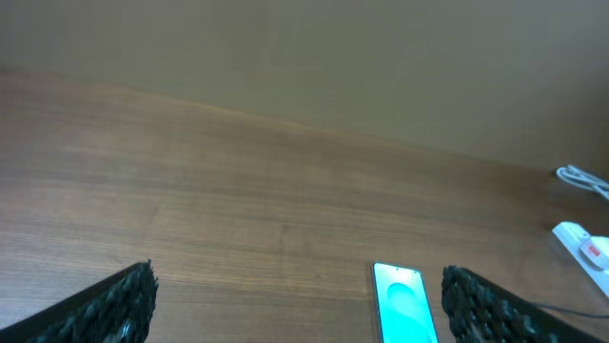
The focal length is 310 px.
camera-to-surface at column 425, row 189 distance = 58.9 cm
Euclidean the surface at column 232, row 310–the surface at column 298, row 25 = 45.4 cm
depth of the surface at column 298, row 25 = 53.1 cm
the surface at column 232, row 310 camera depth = 32.3 cm
